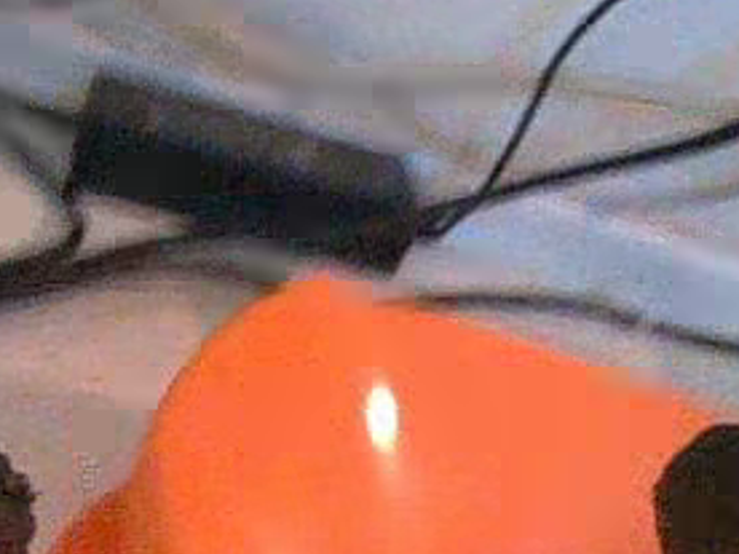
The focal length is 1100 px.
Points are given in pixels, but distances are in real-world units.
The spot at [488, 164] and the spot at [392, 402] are 21.1 cm apart.
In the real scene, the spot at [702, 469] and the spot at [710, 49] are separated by 36.0 cm, point to point.
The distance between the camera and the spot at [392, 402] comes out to 24.7 cm.
